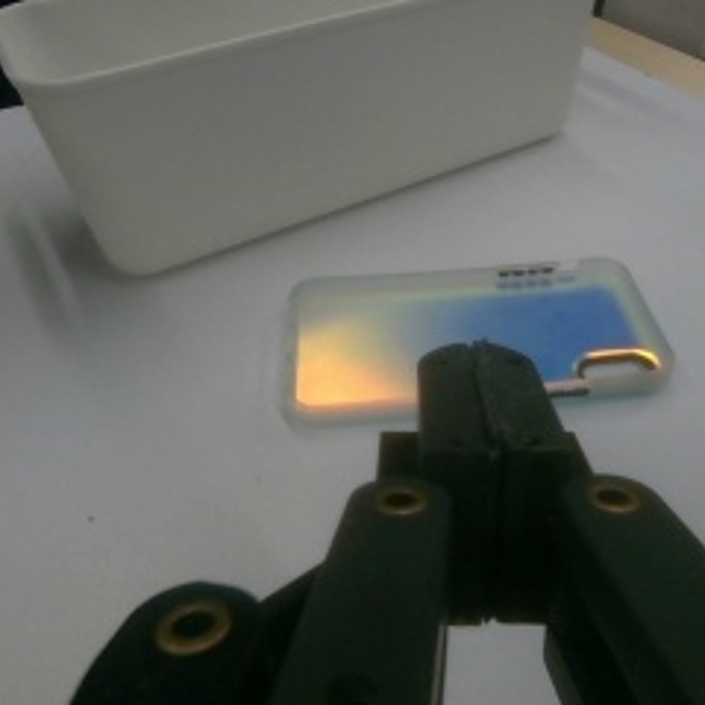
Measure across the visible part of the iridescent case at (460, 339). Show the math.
True size ≈ 14.9 cm
Endpoints: (288, 352), (657, 325)
Size in the image = √((657 − 288)² + (352 − 325)²) = 370 px
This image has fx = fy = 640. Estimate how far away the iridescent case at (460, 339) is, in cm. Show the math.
Distance = focal length × true size / size in the image = 640 × 14.9 / 370 = 25.8 cm
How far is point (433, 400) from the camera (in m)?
0.091
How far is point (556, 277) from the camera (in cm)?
28.0
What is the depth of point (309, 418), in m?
0.229
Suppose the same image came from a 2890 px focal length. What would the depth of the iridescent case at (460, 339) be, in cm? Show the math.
Distance = focal length × true size / size in the image = 2890 × 14.9 / 370 = 116.4 cm
